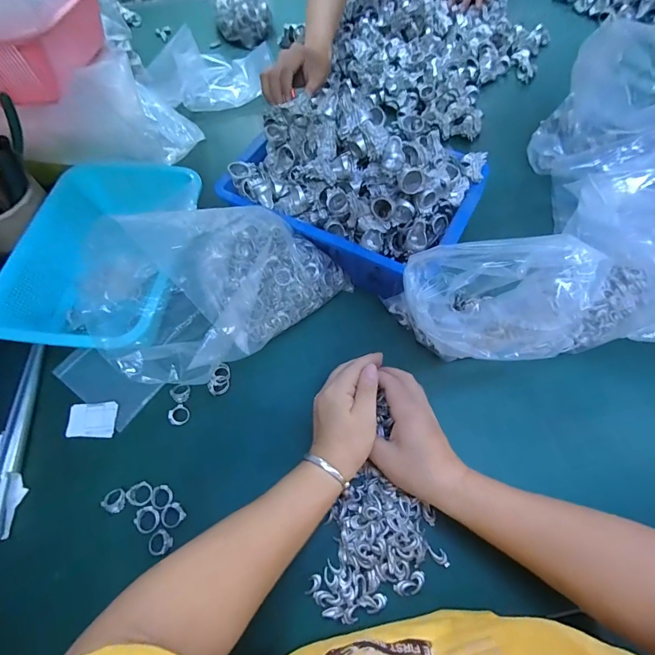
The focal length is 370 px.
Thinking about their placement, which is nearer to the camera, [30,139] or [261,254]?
[261,254]

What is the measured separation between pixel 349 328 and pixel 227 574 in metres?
0.298

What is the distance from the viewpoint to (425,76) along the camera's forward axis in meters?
0.633

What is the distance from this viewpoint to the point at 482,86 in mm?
687

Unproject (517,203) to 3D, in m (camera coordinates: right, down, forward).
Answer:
(0.297, -0.194, 0.585)

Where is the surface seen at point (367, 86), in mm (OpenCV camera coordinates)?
(69, -415, 643)

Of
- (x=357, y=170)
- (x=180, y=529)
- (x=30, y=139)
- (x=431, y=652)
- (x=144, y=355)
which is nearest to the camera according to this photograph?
(x=431, y=652)

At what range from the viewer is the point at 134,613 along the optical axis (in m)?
0.242

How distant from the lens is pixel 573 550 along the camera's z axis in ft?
0.949

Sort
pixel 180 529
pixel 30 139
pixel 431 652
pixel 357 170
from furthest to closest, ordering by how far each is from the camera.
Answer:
1. pixel 30 139
2. pixel 357 170
3. pixel 180 529
4. pixel 431 652

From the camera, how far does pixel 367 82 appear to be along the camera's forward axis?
64.4cm

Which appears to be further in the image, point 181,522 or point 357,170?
point 357,170

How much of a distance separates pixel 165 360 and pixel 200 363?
0.107 ft

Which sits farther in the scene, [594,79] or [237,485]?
[594,79]

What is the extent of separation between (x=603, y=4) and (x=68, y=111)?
1.005 m

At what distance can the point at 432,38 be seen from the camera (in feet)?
2.283

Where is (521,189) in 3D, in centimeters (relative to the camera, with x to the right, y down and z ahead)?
(30.3, -21.6, 58.5)

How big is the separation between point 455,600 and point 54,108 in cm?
72.4

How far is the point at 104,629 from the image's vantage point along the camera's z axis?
9.20 inches

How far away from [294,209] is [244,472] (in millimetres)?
307

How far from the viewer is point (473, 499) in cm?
32.0

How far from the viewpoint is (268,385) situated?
1.512ft

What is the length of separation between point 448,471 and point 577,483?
0.150 m
